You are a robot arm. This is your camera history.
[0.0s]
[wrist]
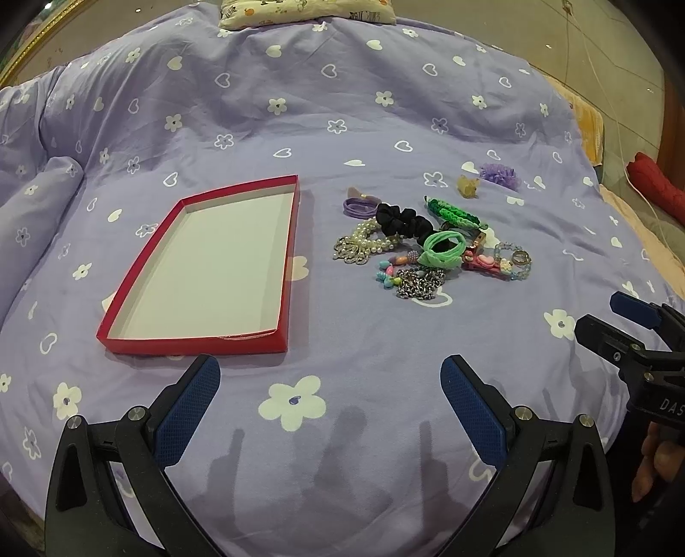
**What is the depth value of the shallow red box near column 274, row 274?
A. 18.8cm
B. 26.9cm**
B. 26.9cm

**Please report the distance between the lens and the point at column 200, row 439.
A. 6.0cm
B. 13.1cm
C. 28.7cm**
B. 13.1cm

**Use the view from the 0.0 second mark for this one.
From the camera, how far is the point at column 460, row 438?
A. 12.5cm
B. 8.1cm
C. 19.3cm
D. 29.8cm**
A. 12.5cm

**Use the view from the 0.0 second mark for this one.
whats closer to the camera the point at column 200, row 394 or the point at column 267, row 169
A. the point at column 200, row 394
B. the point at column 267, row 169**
A. the point at column 200, row 394

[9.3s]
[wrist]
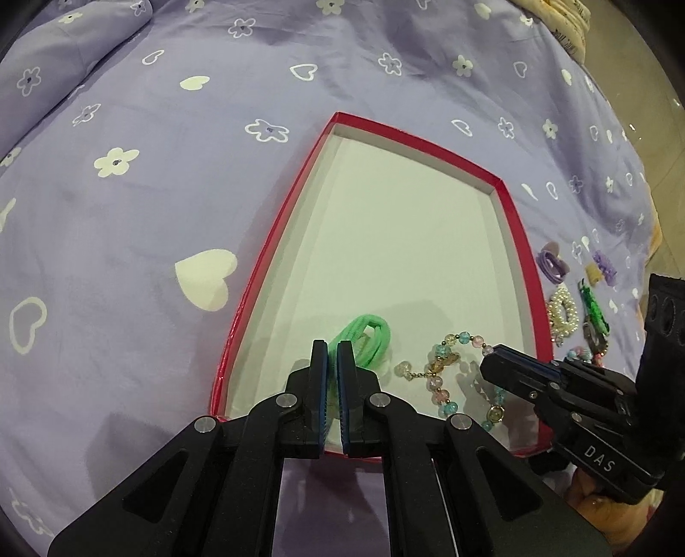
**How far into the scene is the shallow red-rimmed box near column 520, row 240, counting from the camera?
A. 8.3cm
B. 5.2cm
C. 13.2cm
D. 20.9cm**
D. 20.9cm

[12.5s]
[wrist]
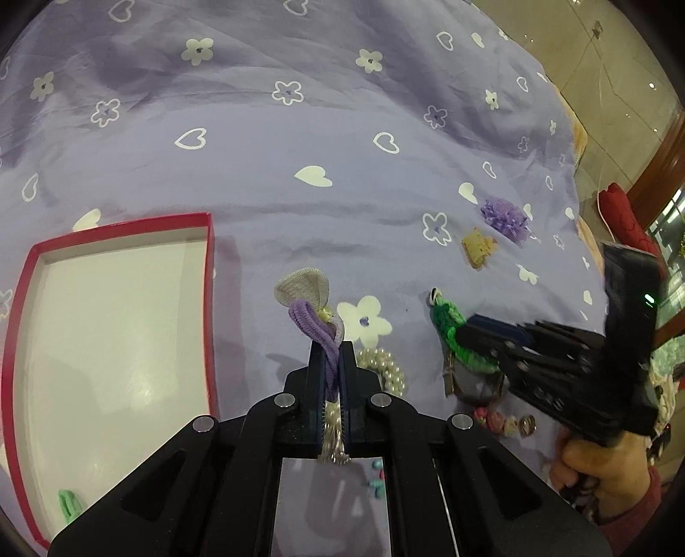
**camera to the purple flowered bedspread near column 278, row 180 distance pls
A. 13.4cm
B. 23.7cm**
B. 23.7cm

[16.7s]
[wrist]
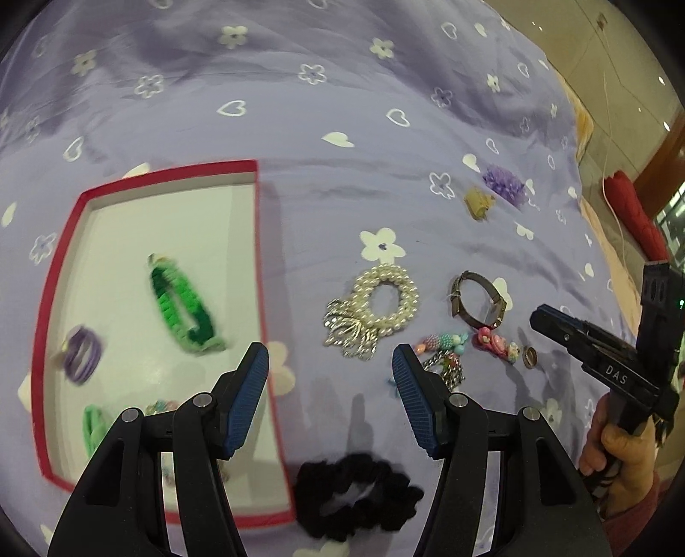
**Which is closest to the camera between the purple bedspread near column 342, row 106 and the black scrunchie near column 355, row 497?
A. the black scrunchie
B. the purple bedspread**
A. the black scrunchie

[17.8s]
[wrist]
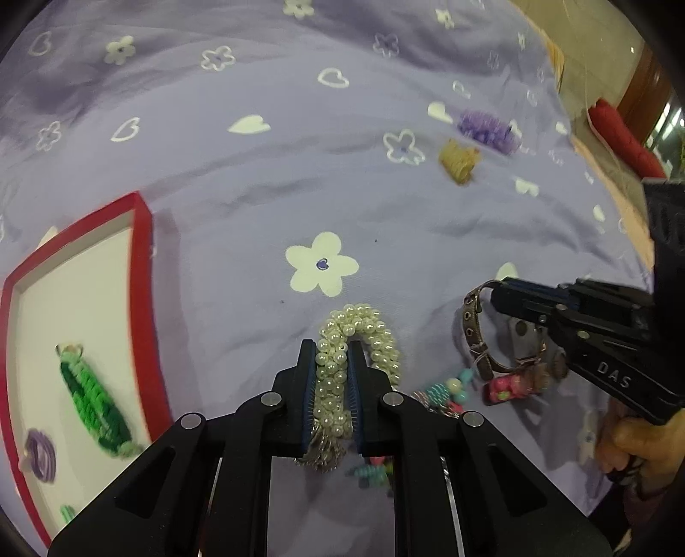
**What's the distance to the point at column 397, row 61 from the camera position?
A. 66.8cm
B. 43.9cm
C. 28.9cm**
C. 28.9cm

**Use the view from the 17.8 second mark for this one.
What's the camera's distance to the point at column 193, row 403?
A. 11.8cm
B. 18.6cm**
A. 11.8cm

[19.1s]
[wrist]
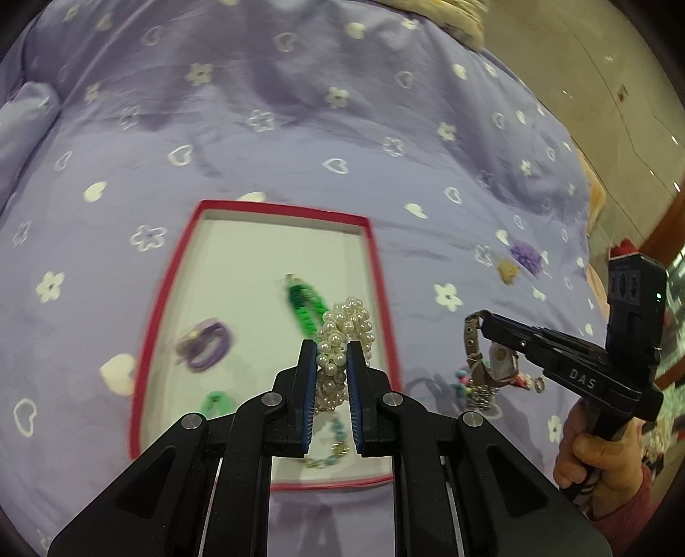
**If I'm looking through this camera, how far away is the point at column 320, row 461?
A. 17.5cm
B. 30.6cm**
A. 17.5cm

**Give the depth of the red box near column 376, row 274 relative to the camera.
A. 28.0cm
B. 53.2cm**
A. 28.0cm

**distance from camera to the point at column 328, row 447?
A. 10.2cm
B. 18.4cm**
B. 18.4cm

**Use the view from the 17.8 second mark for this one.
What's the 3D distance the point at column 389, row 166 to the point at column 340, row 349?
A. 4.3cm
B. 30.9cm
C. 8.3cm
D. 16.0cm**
D. 16.0cm

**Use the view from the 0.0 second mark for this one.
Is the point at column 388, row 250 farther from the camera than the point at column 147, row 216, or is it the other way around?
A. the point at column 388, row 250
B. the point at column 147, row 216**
B. the point at column 147, row 216

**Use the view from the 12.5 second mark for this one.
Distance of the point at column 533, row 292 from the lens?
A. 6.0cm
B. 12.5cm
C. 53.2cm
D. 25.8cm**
D. 25.8cm

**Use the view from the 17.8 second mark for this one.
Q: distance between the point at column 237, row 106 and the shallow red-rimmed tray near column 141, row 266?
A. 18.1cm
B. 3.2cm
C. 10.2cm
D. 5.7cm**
A. 18.1cm

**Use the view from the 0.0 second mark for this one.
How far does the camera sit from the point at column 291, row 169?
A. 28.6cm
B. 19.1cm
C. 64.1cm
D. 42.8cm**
D. 42.8cm

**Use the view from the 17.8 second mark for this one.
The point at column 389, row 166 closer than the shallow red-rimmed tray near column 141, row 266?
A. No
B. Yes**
A. No

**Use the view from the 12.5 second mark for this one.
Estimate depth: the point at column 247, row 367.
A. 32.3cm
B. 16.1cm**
B. 16.1cm

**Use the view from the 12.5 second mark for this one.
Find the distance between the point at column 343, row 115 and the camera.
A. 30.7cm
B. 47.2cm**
A. 30.7cm

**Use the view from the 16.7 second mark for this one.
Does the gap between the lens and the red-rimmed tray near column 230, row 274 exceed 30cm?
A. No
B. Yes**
A. No

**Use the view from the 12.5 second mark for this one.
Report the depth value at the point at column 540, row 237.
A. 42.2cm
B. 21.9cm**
A. 42.2cm

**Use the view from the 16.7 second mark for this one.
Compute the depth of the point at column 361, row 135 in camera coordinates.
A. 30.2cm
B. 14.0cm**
A. 30.2cm

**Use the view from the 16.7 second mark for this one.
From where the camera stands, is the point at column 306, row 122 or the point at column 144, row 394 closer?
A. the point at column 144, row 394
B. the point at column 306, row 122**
A. the point at column 144, row 394

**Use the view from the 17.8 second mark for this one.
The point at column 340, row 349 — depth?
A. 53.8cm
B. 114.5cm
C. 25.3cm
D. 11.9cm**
D. 11.9cm

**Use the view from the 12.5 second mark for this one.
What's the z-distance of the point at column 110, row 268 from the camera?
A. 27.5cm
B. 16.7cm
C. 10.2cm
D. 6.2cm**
B. 16.7cm

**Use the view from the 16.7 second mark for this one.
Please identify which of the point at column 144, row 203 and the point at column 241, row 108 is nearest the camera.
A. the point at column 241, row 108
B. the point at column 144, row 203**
B. the point at column 144, row 203

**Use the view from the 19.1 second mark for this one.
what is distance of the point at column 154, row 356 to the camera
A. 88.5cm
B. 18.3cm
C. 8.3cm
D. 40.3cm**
B. 18.3cm

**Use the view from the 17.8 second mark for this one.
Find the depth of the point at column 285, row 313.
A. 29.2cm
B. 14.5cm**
B. 14.5cm

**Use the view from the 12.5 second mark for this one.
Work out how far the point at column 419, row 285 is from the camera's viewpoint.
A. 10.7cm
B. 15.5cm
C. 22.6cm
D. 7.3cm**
C. 22.6cm

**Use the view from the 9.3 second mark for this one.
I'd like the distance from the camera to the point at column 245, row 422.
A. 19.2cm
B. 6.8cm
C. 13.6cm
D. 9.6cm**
B. 6.8cm

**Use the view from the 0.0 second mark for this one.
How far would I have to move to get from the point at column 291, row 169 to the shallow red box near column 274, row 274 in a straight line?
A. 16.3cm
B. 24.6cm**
B. 24.6cm

